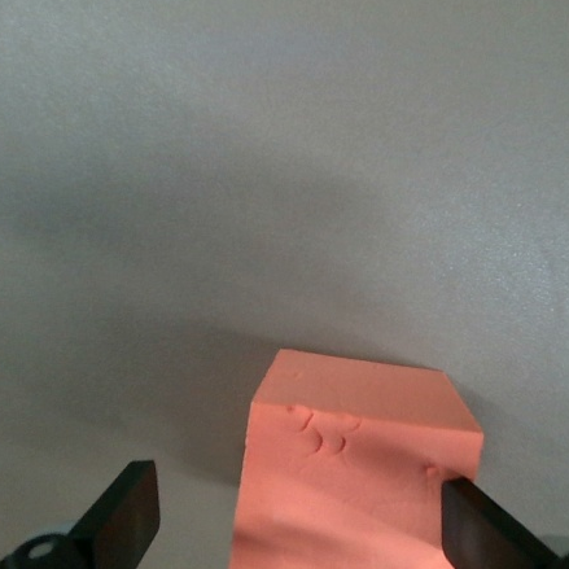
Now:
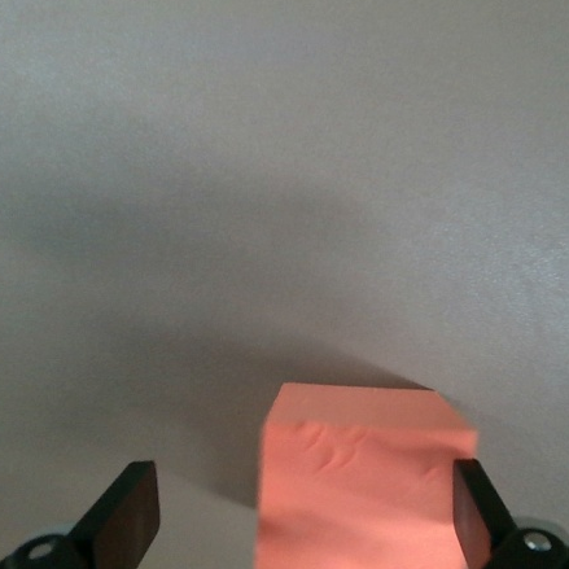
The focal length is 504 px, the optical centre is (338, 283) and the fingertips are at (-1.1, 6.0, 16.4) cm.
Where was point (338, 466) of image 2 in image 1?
[327, 459]
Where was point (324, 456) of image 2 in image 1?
[312, 446]
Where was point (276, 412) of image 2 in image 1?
[267, 389]
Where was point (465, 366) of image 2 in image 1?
[477, 345]
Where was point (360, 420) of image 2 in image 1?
[356, 407]
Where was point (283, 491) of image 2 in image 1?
[263, 489]
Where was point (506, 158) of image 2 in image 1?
[535, 120]
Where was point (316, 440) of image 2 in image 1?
[306, 427]
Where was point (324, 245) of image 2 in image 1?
[332, 217]
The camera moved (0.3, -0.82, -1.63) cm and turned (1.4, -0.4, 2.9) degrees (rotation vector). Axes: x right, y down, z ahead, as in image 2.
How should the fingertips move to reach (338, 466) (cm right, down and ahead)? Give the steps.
In image 1: (327, 459)
Lens distortion: small
With the camera's turn undone = (327, 459) rotated by (-1.4, 0.4, -2.9) degrees = (340, 473)
Disparity in y = 473 - 466 = 7 px, too small to triangulate
Depth ≈ 14.5 cm
Right of the camera = (x - centre x) * depth / focal length = (338 - 338) * 14.5 / 504 = 0.0 cm
Down from the camera = (y - centre y) * depth / focal length = (466 - 283) * 14.5 / 504 = 5.3 cm
From the fingertips = (right, down, depth) - fingertips = (0.0, 5.3, 14.5) - (-1.1, 6.0, 16.4) = (1.1, -0.7, -1.9) cm
If I closed now, would that point be between the fingertips? yes
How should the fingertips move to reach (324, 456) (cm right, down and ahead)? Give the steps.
In image 1: (312, 446)
Lens distortion: small
With the camera's turn undone = (312, 446) rotated by (-1.4, 0.4, -2.9) degrees = (324, 461)
Disparity in y = 461 - 456 = 5 px, too small to triangulate
Depth ≈ 14.5 cm
Right of the camera = (x - centre x) * depth / focal length = (324 - 338) * 14.5 / 504 = -0.4 cm
Down from the camera = (y - centre y) * depth / focal length = (456 - 283) * 14.5 / 504 = 5.0 cm
From the fingertips = (right, down, depth) - fingertips = (-0.4, 5.0, 14.5) - (-1.1, 6.0, 16.4) = (0.7, -1.0, -1.9) cm
If I closed now, would that point be between the fingertips? maybe
